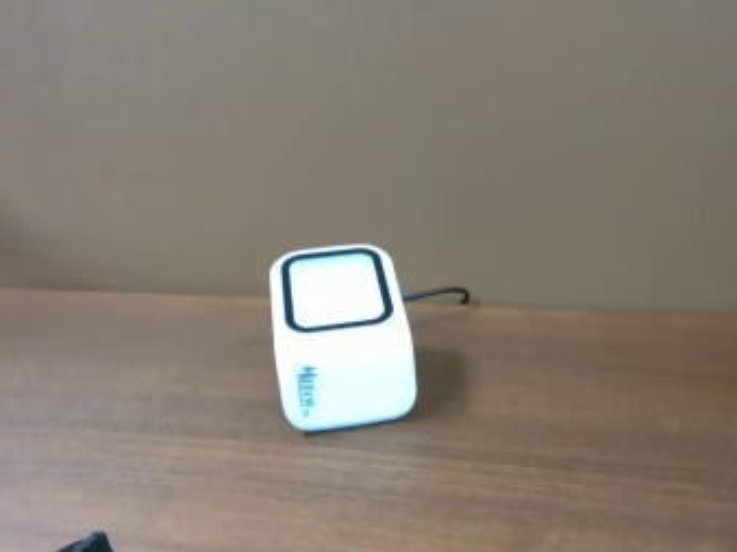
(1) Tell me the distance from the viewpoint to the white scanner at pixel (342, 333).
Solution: Its depth is about 46.9 cm.
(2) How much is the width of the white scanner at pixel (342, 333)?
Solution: I'd say 8.7 cm.
